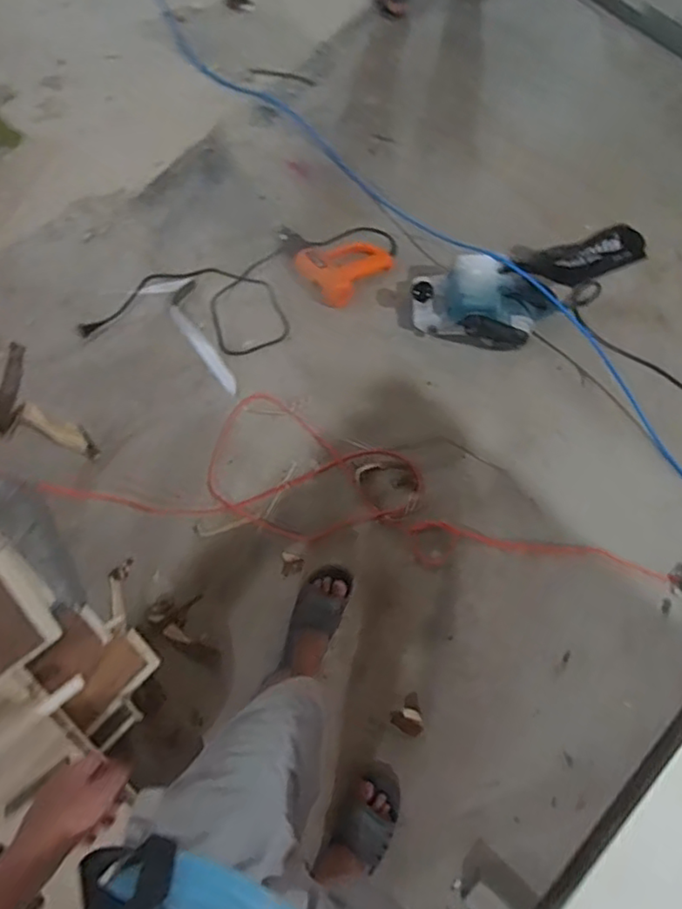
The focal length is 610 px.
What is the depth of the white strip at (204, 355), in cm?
148.7
